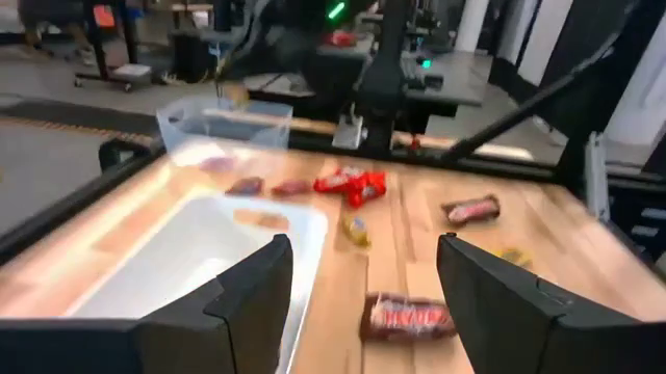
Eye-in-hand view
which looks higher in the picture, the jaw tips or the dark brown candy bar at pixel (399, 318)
The jaw tips are higher in the picture.
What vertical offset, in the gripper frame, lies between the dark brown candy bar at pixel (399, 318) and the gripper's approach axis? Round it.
In end-effector coordinates, the vertical delta from the gripper's pointing axis to the dark brown candy bar at pixel (399, 318) is 15 cm down.
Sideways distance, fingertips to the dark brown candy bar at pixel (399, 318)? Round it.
The sideways correction needed to align the end effector with the dark brown candy bar at pixel (399, 318) is 4 cm to the right.
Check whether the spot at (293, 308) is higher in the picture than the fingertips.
No.
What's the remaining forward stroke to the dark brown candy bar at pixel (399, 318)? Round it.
The approach-axis offset between the TCP and the dark brown candy bar at pixel (399, 318) is 14 cm.
